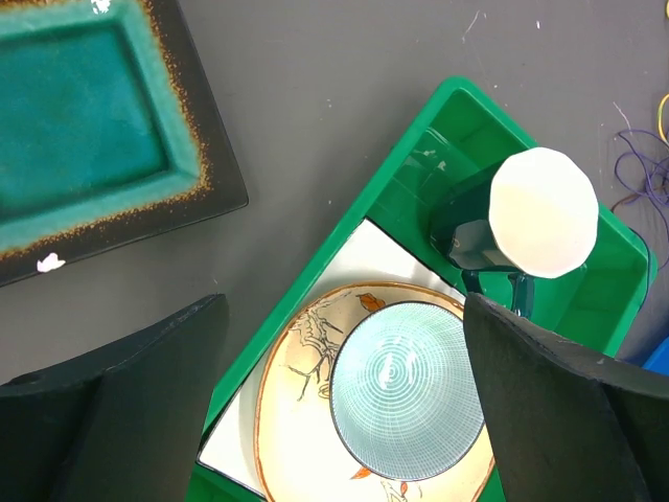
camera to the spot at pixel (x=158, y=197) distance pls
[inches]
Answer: ~12 in
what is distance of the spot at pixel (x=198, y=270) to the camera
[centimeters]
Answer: ~31 cm
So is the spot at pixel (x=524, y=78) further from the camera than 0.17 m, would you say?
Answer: yes
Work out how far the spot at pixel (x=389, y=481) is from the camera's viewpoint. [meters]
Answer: ~0.31 m
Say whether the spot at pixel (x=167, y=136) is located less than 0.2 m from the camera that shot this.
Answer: no
